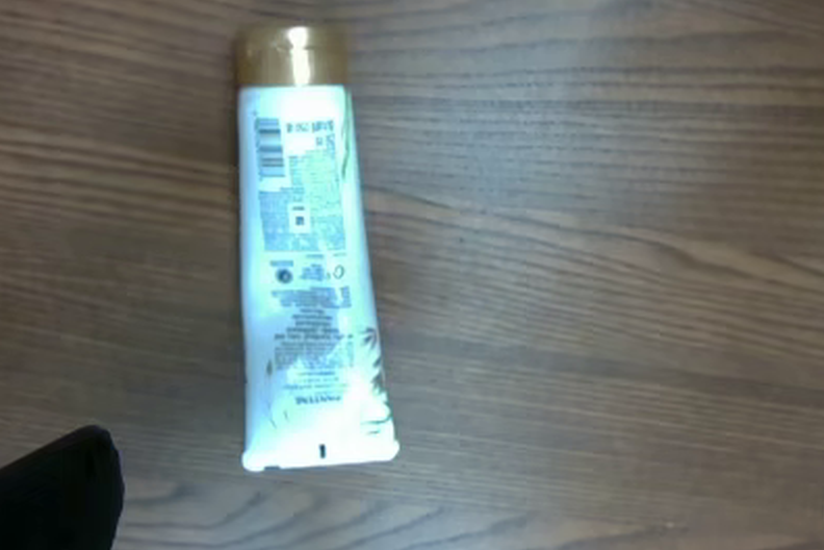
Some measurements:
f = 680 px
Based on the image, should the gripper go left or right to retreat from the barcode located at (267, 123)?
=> Right
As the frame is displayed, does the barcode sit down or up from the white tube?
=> Up
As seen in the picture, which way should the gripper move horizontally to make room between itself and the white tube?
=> Right
